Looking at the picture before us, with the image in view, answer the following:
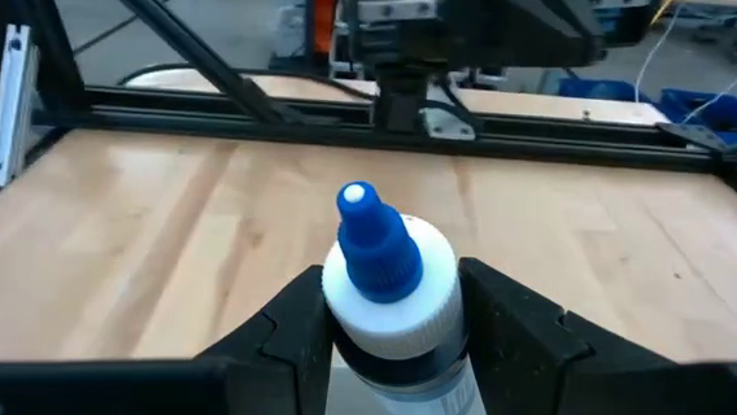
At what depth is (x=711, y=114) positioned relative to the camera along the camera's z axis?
2208 millimetres

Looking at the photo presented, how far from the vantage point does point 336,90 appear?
55.2 centimetres

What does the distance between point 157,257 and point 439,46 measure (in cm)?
25.0

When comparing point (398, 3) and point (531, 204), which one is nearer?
point (398, 3)

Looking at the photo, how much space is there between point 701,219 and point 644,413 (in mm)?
460

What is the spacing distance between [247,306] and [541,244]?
246 millimetres

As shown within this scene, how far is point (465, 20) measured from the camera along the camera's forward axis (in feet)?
0.726

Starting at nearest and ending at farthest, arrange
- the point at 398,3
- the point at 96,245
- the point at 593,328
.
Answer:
the point at 593,328 < the point at 398,3 < the point at 96,245

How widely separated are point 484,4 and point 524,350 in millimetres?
191

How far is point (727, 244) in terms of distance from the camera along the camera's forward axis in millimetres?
383

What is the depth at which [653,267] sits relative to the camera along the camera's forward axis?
352 millimetres

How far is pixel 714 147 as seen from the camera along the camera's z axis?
0.476 meters

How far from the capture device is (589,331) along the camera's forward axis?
0.226 ft

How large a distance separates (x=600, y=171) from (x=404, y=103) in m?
0.226

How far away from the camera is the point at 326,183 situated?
0.405 m

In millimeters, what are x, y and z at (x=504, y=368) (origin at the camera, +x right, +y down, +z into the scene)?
(25, 30, 79)

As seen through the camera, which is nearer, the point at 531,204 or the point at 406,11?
the point at 406,11

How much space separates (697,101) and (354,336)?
2.932 metres

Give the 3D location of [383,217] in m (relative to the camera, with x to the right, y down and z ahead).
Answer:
(0.003, 0.002, 0.073)

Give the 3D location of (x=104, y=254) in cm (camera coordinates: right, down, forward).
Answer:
(-20.1, 3.6, 31.2)

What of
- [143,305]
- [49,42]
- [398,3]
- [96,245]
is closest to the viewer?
[398,3]

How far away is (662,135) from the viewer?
1.638 ft

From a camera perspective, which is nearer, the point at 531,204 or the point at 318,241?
the point at 318,241
